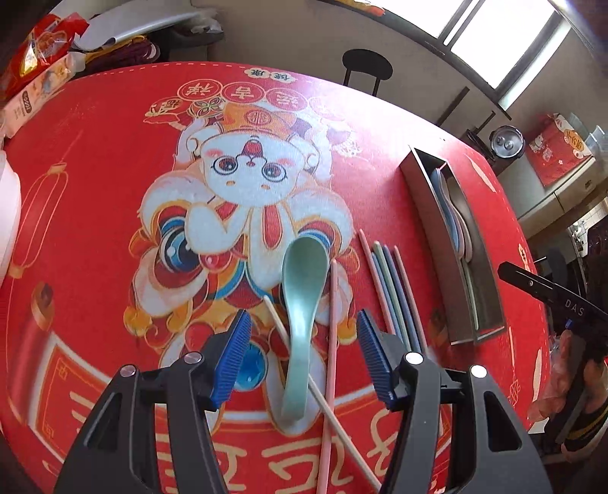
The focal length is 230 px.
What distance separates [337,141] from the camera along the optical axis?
0.994 feet

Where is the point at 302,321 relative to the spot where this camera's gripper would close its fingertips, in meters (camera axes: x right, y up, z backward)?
(0.001, -0.016, -0.039)

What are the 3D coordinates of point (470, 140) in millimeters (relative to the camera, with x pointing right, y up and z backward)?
(964, 645, -965)

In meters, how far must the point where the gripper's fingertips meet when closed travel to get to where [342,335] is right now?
0.077

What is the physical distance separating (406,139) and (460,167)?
0.573 ft

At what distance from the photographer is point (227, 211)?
206mm

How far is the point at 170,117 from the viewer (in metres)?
0.238

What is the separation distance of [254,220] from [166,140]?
15.8cm

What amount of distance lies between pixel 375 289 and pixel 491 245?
31.6 cm

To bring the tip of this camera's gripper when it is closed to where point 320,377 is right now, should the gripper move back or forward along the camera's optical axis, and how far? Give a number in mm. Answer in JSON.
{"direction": "forward", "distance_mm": 38}

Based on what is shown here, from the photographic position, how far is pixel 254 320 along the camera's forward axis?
6.84 inches

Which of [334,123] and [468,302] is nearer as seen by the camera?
[468,302]

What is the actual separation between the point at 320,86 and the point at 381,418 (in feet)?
1.742

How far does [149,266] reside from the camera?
0.537 feet

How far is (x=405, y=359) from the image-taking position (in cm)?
7.2

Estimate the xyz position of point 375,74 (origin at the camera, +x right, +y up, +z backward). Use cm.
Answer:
(30.4, 74.1, -72.9)

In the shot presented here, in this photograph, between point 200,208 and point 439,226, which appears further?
point 439,226

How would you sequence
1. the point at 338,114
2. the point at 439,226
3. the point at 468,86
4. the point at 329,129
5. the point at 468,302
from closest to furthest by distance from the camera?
the point at 468,302
the point at 439,226
the point at 329,129
the point at 338,114
the point at 468,86

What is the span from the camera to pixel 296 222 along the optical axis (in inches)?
8.81

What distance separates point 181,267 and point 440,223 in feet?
0.914

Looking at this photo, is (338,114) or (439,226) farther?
(338,114)

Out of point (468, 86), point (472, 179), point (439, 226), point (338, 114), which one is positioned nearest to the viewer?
point (439, 226)

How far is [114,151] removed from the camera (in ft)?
0.636

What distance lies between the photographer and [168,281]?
0.541ft

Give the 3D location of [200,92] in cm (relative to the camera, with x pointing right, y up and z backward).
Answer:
(-15.8, 25.0, -27.7)

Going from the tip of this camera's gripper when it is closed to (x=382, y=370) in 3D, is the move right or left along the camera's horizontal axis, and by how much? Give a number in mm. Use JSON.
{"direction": "right", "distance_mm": 30}

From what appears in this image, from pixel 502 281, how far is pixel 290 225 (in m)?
0.389
